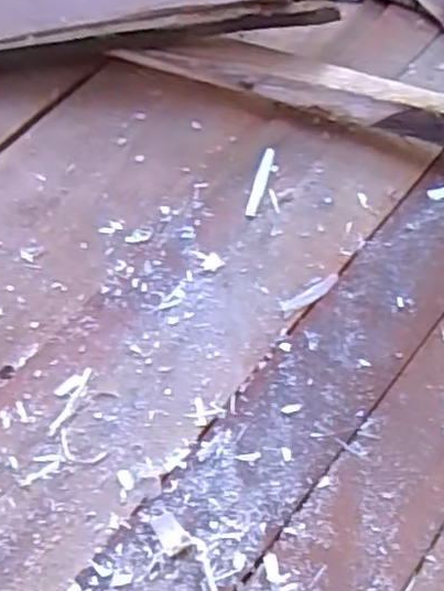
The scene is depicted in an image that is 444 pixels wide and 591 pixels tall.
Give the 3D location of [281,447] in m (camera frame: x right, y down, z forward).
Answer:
(0.042, 0.107, 0.476)

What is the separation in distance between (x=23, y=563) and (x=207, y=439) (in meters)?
0.144

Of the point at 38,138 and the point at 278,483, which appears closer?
the point at 278,483

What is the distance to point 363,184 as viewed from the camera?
0.604 metres

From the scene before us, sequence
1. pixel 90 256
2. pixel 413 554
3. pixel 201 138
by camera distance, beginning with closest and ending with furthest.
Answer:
pixel 413 554 → pixel 90 256 → pixel 201 138

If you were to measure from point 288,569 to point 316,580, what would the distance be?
0.020m

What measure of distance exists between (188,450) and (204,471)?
0.063ft

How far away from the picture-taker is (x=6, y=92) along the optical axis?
70.0 cm

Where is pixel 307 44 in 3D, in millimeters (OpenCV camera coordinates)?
(89, -239, 724)

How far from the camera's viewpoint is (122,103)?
2.254 feet

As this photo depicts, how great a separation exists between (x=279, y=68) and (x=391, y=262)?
8.49 inches

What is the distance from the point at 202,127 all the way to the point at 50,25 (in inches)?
5.87

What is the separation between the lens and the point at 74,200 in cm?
63.4

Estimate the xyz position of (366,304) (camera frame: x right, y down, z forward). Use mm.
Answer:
(113, 9, 535)

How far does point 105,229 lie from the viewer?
607mm

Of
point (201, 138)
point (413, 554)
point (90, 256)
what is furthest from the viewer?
point (201, 138)

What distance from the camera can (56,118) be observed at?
68.6cm

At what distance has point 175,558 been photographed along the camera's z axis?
0.438m

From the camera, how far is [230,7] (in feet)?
2.053

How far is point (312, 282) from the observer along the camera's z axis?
55.2 centimetres

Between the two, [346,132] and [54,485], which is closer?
[54,485]

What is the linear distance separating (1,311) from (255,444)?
231 millimetres

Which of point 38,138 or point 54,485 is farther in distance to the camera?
point 38,138
